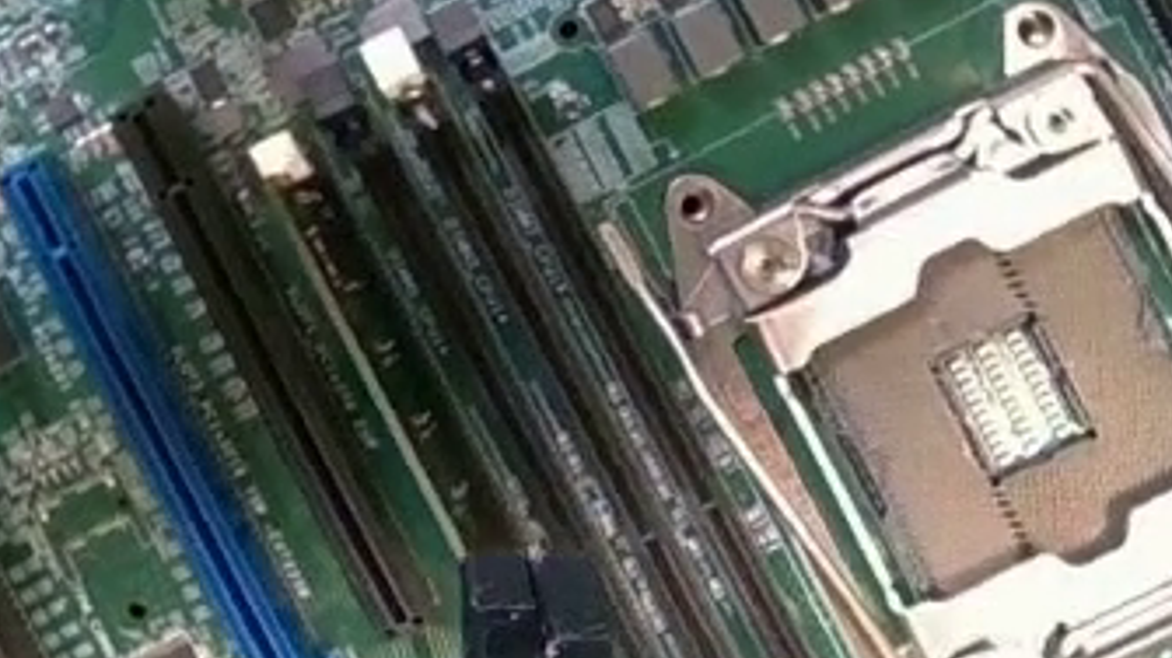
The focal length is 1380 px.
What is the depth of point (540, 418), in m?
0.208
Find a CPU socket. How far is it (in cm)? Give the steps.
Position in the image: (1019, 418)
Opposite edges: (903, 143), (1151, 649)
Apparent size = sqrt((1151 - 903)**2 + (649 - 143)**2) = 564 px
Real size ~ 8.3 cm
Distance from the camera = focal length * real size / apparent size = 1380 * 8.3 / 564 = 20.3 cm
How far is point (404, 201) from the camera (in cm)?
20.8
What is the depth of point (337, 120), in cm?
19.7
